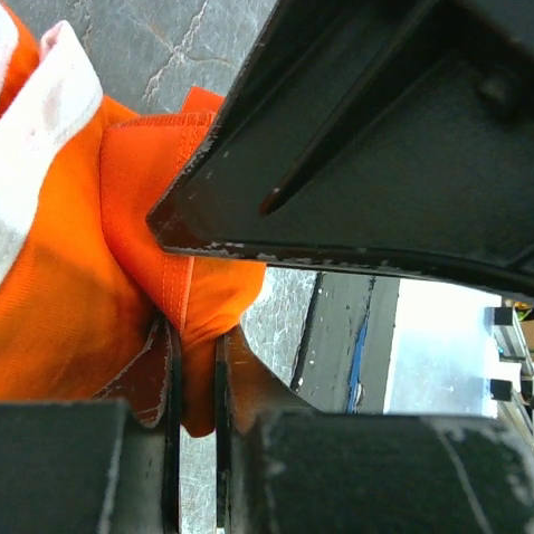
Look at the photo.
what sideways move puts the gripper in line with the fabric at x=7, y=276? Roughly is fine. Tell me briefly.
The lateral offset of the fabric at x=7, y=276 from the gripper fingertips is 4 centimeters left.
